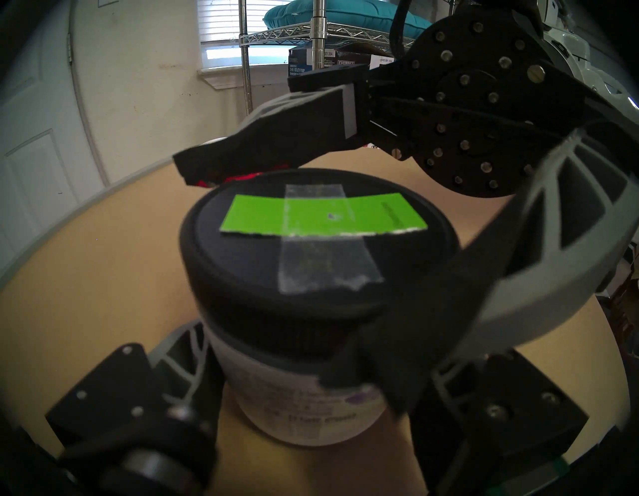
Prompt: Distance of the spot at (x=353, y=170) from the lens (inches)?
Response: 12.0 inches

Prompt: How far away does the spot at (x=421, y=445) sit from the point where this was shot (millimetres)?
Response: 66 millimetres

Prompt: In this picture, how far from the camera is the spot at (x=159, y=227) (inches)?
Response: 7.5 inches

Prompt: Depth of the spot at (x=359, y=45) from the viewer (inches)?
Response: 20.9 inches

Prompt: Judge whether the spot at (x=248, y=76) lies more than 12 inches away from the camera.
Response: yes

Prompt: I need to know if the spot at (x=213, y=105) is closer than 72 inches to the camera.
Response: yes

